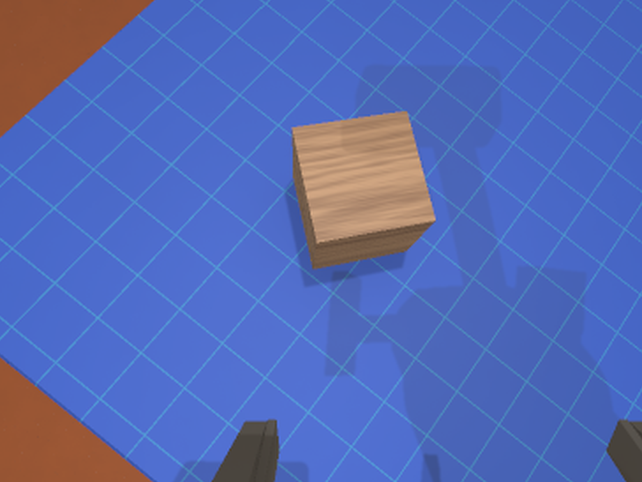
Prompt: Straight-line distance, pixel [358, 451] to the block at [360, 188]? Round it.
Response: roughly 5 in

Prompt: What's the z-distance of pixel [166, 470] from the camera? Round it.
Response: roughly 8 in

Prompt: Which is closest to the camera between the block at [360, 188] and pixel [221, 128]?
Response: the block at [360, 188]

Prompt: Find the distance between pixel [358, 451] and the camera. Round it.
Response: roughly 8 in

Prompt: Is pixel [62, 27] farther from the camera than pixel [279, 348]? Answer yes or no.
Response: yes

